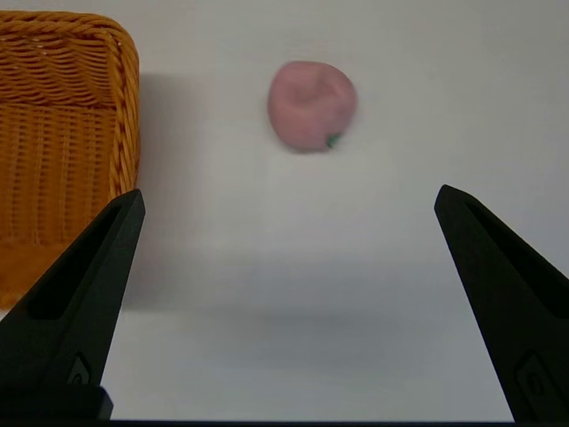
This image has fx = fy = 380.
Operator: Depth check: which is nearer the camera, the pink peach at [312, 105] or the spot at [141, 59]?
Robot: the pink peach at [312, 105]
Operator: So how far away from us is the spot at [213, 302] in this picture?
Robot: ~31.9 centimetres
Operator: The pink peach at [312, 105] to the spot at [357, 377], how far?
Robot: ~22.0 centimetres
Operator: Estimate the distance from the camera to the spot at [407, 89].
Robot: ~32.8 centimetres
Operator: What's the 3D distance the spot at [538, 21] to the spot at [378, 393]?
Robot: ~33.3 centimetres
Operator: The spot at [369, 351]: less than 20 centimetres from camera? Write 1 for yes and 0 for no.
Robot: 0
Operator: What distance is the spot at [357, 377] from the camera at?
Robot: ~31.9 centimetres
